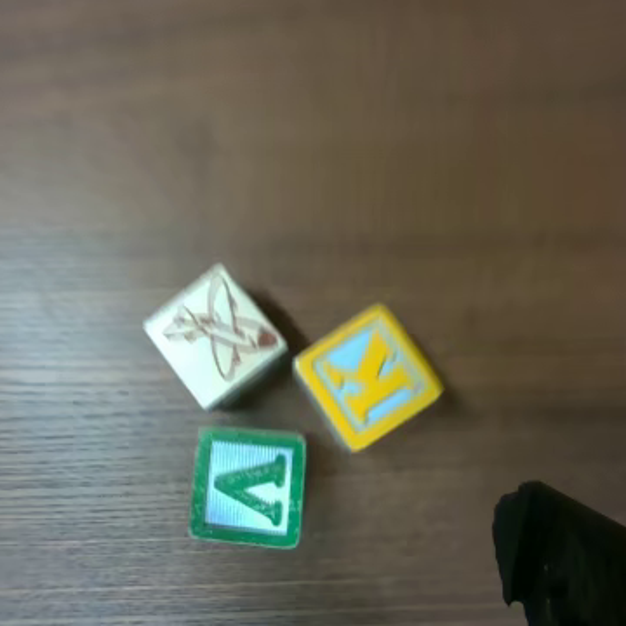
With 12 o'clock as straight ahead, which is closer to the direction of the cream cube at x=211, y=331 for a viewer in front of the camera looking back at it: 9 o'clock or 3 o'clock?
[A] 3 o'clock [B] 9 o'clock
[A]
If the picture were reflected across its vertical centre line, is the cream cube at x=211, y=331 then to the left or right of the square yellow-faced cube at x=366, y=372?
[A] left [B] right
[B]
